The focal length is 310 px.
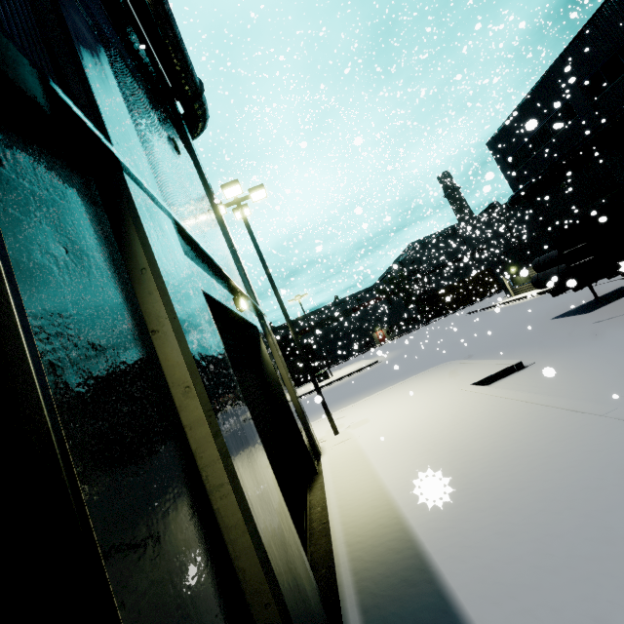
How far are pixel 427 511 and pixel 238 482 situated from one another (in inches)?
159

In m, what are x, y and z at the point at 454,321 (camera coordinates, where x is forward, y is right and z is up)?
(40.41, 18.50, -1.20)

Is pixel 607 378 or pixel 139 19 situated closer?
pixel 607 378

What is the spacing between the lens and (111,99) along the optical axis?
3.08 meters

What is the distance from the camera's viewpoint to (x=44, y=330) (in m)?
1.32

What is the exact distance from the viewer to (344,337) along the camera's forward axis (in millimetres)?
59812

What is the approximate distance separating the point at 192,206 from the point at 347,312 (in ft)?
179

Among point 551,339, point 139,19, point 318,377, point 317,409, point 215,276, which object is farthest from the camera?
point 318,377

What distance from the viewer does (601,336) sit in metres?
10.2

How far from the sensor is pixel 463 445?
6.41 m

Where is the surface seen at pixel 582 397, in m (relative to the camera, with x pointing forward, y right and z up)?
(6.80, 5.90, -1.86)

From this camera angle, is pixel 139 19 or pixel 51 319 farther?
pixel 139 19

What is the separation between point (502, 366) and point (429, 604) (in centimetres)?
916

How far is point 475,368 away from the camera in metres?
12.0

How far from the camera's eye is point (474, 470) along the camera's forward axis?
5367mm

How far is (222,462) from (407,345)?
35.9m

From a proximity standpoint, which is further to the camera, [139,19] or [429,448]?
[139,19]

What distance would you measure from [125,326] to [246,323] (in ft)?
20.0

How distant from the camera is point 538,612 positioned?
2.78m

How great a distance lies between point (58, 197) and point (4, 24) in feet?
4.51

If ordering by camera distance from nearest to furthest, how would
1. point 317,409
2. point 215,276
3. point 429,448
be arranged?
point 215,276
point 429,448
point 317,409

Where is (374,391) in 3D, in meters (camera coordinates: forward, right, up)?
(17.56, 3.54, -4.47)

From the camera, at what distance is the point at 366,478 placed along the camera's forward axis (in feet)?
22.5
